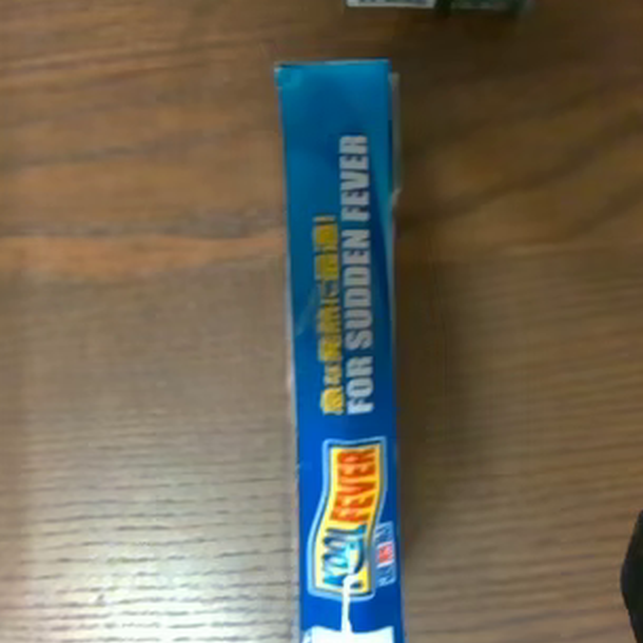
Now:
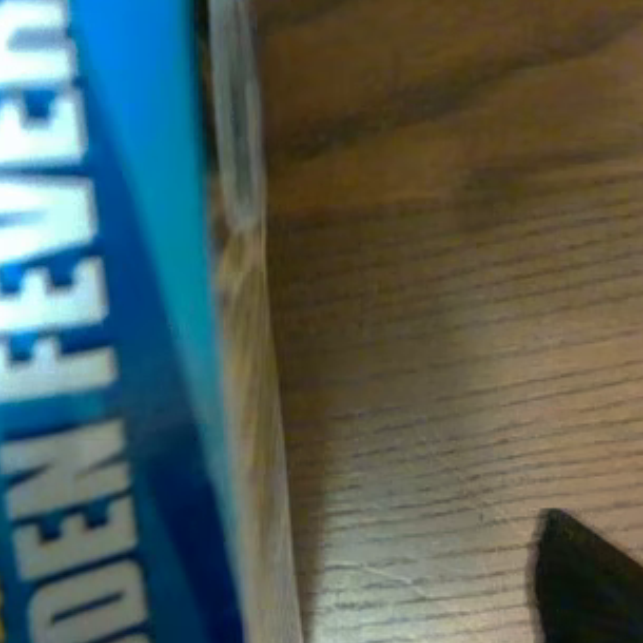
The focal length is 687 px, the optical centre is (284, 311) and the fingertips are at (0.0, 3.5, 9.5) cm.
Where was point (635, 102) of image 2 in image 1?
[562, 214]
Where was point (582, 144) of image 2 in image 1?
[535, 235]
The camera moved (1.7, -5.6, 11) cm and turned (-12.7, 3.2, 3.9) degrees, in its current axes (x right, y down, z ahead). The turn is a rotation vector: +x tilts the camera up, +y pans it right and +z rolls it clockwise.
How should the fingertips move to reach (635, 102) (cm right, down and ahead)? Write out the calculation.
In image 1: (562, 214)
Lens distortion: small
With the camera's turn undone = (562, 214) rotated by (12.7, -3.2, -3.9) degrees = (521, 36)
Shift in x = 521 - 635 = -114 px
Pixels from centre = 521 - 284 = 237 px
Depth = (focal length * move right - pixels from centre * move ahead) / shift = (687 * 1.7 - 237 * 11) / (-114) = (1167.9 - 2607) / (-114) = -1439.1 / (-114) = 12.6 cm
Right of the camera = (x - centre x) * depth / focal length = (635 - 284) * 12.6 / 687 = 6.4 cm
Down from the camera = (y - centre y) * depth / focal length = (102 - 311) * 12.6 / 687 = -3.8 cm
Offset = (right, down, depth) - fingertips = (6.4, -3.8, 12.6) - (0.0, 3.5, 9.5) = (6.4, -7.3, 3.1) cm
If I closed now, would that point be between the fingertips? no
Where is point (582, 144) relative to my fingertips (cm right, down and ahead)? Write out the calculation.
In image 1: (535, 235)
Lens distortion: small
With the camera's turn undone = (535, 235) rotated by (12.7, -3.2, -3.9) degrees = (493, 61)
Shift in x = 493 - 582 = -89 px
Pixels from centre = 493 - 284 = 209 px
Depth = (focal length * move right - pixels from centre * move ahead) / shift = (687 * 1.7 - 209 * 11) / (-89) = (1167.9 - 2299) / (-89) = -1131.1 / (-89) = 12.7 cm
Right of the camera = (x - centre x) * depth / focal length = (582 - 284) * 12.7 / 687 = 5.5 cm
Down from the camera = (y - centre y) * depth / focal length = (144 - 311) * 12.7 / 687 = -3.1 cm
Offset = (right, down, depth) - fingertips = (5.5, -3.1, 12.7) - (0.0, 3.5, 9.5) = (5.5, -6.6, 3.2) cm
If I closed now, would that point be between the fingertips? no
